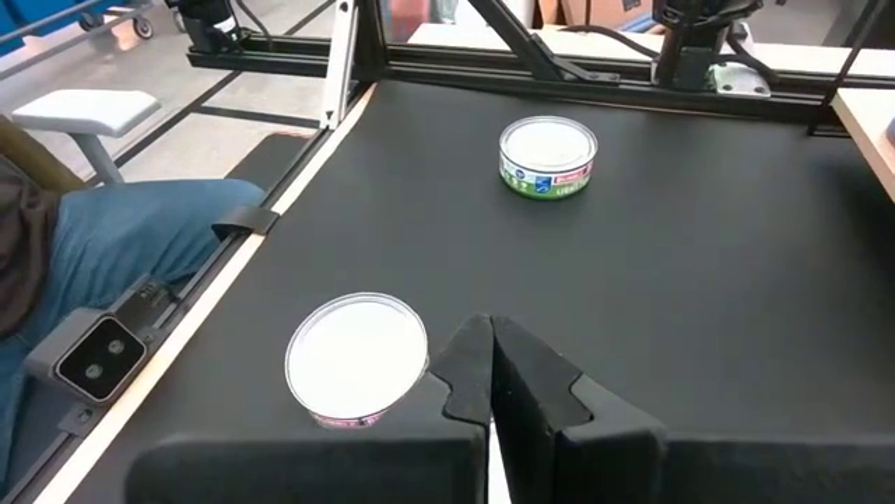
[INFO] the green-label tin at <548, 144> depth estimate: 40.1 cm
[INFO] the green-label tin at <548, 144> measured width: 7.9 cm
